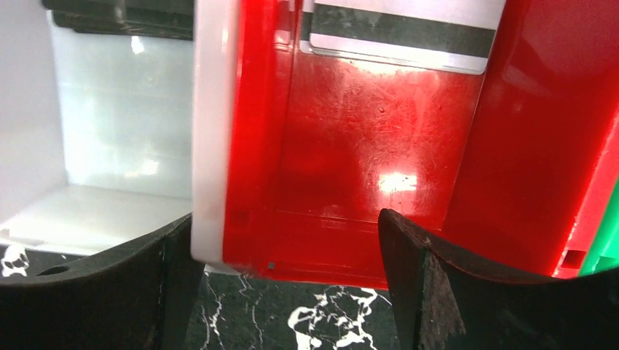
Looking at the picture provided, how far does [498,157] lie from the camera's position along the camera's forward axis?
0.477ft

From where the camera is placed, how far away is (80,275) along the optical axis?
68 mm

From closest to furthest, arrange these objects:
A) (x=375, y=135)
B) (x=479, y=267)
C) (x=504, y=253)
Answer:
1. (x=479, y=267)
2. (x=504, y=253)
3. (x=375, y=135)

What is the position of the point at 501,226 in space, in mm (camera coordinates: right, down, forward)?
(85, 21, 139)

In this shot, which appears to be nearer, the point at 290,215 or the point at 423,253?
the point at 423,253

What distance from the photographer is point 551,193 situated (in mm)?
117

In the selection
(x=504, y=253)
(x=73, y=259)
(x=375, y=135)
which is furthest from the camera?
(x=73, y=259)

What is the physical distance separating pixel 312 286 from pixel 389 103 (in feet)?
0.400

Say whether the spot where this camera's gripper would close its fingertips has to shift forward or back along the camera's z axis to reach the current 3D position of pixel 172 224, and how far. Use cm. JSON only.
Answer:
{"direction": "back", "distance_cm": 3.2}

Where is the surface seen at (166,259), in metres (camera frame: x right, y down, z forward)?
(-0.045, 0.026, 0.099)

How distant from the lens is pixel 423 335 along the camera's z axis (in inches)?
3.65

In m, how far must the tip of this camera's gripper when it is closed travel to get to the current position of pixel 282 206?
0.028

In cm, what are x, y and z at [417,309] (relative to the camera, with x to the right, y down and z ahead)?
(3.3, 4.1, 9.8)

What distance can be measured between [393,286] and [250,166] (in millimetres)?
73

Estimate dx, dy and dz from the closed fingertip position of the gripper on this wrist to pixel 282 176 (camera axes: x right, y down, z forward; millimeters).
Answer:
(-7, -18, 23)

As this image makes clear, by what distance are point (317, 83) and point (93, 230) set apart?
0.134m

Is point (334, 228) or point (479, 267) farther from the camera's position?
point (334, 228)

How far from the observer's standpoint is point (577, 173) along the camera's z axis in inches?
4.25

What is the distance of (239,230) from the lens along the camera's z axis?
0.341 feet

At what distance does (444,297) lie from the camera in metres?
0.079

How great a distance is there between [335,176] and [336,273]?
5.3cm

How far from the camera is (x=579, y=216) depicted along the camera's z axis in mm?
107

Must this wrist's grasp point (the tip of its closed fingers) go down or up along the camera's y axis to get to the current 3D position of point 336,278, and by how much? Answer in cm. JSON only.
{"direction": "down", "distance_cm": 2.8}

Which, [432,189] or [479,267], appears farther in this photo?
[432,189]

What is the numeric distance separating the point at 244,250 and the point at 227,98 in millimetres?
50

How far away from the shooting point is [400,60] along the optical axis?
0.495 ft

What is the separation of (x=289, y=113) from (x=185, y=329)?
0.106 metres
